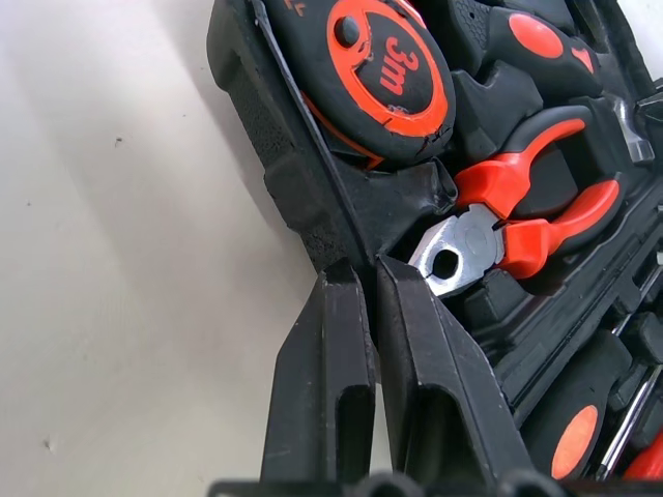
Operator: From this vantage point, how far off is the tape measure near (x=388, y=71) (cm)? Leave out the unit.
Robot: 10.8
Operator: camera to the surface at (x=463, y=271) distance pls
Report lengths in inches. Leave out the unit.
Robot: 4.4
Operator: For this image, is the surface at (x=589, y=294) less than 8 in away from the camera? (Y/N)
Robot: Y
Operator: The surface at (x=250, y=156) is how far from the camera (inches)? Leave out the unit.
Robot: 4.7
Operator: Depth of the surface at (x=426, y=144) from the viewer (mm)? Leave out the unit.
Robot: 114
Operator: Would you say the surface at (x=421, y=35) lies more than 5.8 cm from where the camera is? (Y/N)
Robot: Y
